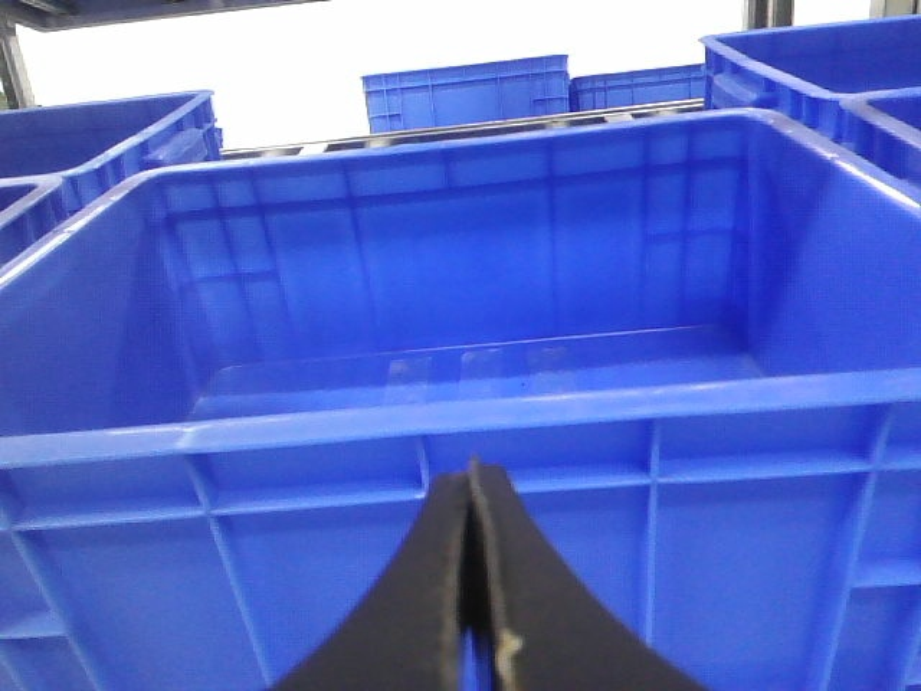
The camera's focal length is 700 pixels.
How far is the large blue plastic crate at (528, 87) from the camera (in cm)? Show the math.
Physical size: about 39.9 cm
Edge pixels: (367, 105), (568, 83)
Size in pixels = sqrt((568 - 367)^2 + (105 - 83)^2) = 202 px
Depth = focal length * physical size / size in pixels = 700 * 39.9 / 202 = 138.3 cm
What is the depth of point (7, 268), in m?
0.348
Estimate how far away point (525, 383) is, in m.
0.487
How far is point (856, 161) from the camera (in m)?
0.352
